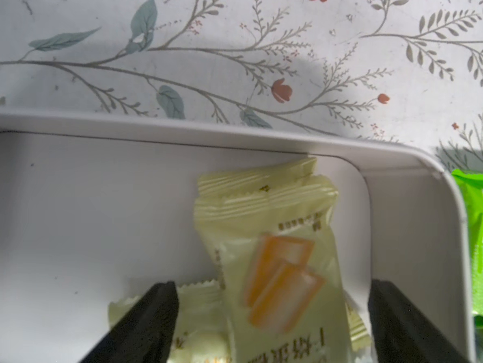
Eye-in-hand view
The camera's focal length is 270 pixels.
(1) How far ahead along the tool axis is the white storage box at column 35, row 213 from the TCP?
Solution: 0.026m
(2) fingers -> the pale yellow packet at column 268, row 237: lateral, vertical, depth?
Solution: 0.000m to the left, 0.015m up, 0.011m forward
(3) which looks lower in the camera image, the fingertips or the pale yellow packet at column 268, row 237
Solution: The fingertips
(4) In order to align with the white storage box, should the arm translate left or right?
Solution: Left
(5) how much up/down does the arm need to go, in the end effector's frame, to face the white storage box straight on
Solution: 0.012m up
